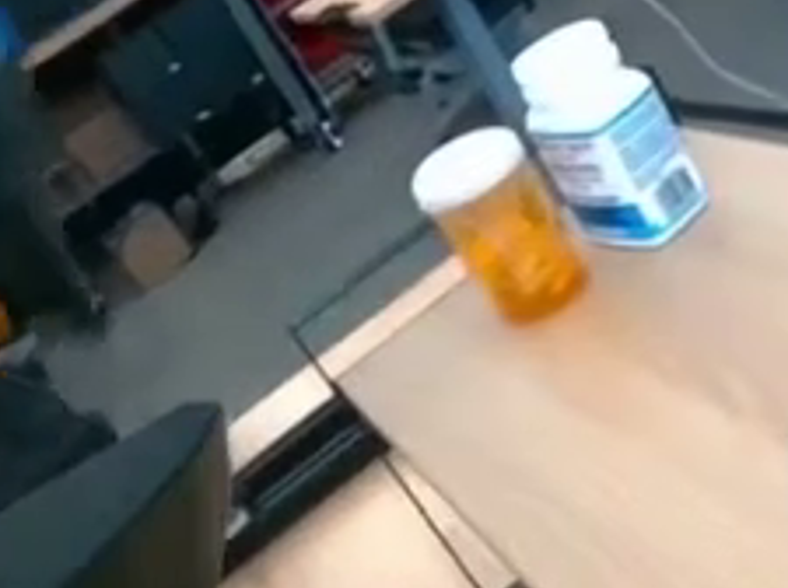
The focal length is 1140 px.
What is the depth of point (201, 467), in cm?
9.4
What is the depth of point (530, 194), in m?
0.433
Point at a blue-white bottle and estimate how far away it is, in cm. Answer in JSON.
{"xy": [611, 155], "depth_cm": 42.9}
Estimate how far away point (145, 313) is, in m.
4.017
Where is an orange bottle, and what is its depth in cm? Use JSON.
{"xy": [502, 225], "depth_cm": 43.2}
